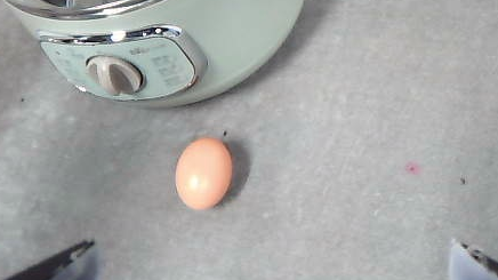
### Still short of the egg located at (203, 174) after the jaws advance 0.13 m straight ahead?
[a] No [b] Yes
[b]

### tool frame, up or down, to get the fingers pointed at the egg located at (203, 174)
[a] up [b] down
[b]

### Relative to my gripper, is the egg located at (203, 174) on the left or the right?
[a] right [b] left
[b]

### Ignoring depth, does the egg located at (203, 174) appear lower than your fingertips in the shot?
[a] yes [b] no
[b]

